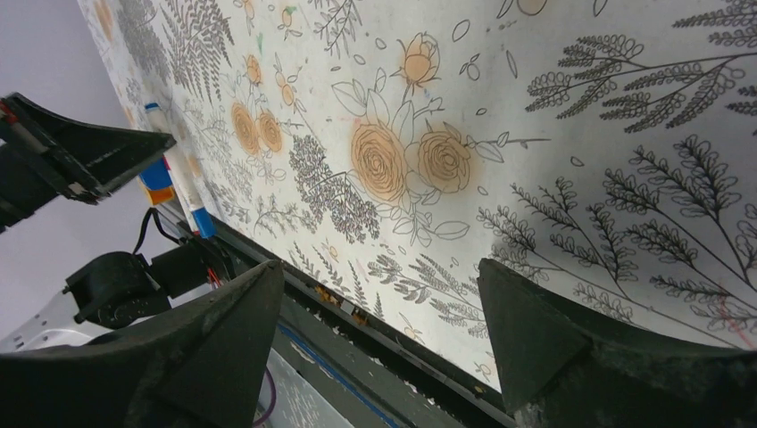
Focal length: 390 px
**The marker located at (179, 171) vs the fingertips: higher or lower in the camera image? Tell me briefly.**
In the camera image, the marker located at (179, 171) appears higher than the fingertips.

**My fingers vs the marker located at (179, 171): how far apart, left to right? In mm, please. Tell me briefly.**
From here, 237 millimeters left.

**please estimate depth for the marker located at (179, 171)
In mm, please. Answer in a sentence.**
Its depth is about 451 millimeters.

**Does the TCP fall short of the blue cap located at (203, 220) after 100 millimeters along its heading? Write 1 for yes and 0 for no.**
1

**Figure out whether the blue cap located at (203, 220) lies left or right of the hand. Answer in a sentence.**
That's left.

